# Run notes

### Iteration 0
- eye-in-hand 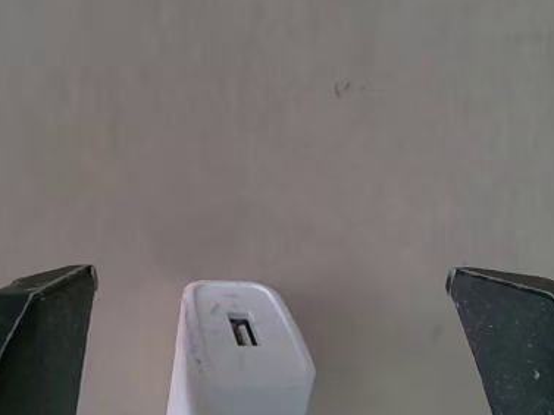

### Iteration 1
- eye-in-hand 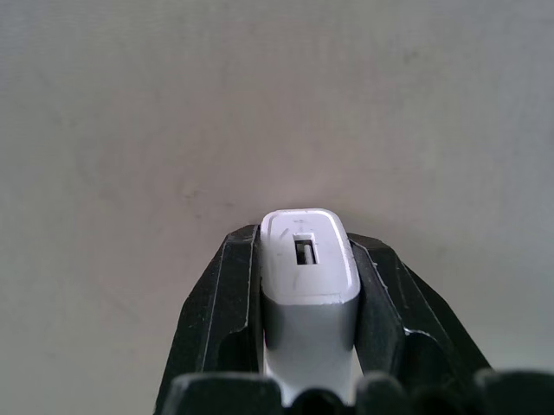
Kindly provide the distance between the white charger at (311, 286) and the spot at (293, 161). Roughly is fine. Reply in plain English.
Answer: The white charger at (311, 286) and the spot at (293, 161) are 0.04 metres apart.
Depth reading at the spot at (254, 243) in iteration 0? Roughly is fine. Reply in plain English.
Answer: The spot at (254, 243) in iteration 0 sits 0.14 metres from the camera.
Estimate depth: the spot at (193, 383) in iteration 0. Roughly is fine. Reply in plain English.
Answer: Measured from the camera, the spot at (193, 383) in iteration 0 is 0.10 metres away.
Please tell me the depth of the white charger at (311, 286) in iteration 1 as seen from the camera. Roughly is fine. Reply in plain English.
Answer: From where the picture was taken, the white charger at (311, 286) in iteration 1 is about 0.08 metres away.
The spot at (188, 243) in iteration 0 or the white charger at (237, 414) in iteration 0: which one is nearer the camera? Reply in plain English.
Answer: Between the spot at (188, 243) in iteration 0 and the white charger at (237, 414) in iteration 0, the one closer to the camera is the white charger at (237, 414) in iteration 0.
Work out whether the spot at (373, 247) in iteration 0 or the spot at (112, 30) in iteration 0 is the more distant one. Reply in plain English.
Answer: Of the spot at (373, 247) in iteration 0 and the spot at (112, 30) in iteration 0, the one sitting further away is the spot at (373, 247) in iteration 0.
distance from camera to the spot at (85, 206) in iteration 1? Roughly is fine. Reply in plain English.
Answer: From where the picture was taken, the spot at (85, 206) in iteration 1 is about 0.10 metres away.
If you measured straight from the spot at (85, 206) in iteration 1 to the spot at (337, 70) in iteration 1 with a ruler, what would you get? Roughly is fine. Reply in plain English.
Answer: Taking depth into account, the spot at (85, 206) in iteration 1 and the spot at (337, 70) in iteration 1 are 0.08 metres apart.
